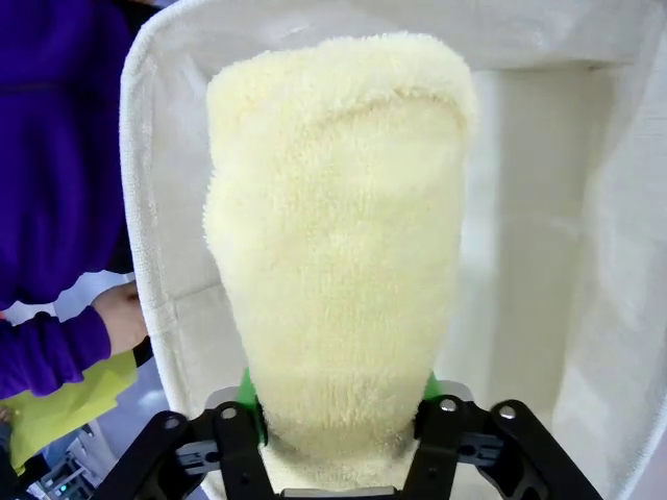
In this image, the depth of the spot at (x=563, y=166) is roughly 18.8 cm.
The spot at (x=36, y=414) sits 101.6 cm from the camera.
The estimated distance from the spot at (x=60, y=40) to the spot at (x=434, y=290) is 37.7 cm.
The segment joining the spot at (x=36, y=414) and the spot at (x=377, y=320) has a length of 156.6 cm.
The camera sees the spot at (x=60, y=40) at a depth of 24.1 cm.
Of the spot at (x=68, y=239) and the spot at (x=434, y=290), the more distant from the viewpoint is the spot at (x=68, y=239).
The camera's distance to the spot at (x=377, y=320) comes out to 9.4 cm.
